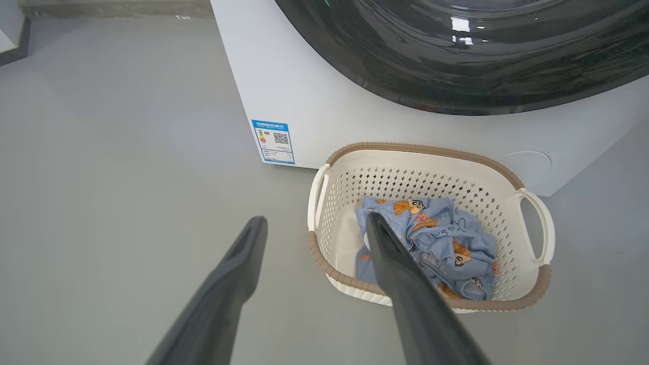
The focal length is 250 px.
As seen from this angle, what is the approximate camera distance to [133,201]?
0.49 m

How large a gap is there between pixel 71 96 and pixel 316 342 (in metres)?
0.93

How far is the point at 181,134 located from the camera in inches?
23.41

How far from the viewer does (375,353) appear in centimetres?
34.3

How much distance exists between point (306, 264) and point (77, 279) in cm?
38.9

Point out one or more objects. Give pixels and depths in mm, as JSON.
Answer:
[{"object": "basket", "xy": [528, 298], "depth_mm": 259}, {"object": "blue label", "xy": [274, 142], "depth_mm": 459}]

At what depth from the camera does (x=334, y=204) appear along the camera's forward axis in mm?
407

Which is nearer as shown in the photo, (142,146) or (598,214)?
(598,214)

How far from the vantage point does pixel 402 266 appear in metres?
0.07

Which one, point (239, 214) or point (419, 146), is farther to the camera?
point (239, 214)

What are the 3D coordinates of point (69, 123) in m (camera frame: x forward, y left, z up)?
(0.627, 0.666, 0.143)

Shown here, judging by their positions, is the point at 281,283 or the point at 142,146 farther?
the point at 142,146

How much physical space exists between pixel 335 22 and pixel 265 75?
13.2cm

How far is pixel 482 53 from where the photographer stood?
254mm

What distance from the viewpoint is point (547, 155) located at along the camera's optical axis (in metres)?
0.38

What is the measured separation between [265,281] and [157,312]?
168 mm

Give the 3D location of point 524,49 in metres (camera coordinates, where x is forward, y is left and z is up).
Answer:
(0.241, -0.202, 0.129)

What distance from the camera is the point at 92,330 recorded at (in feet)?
1.19
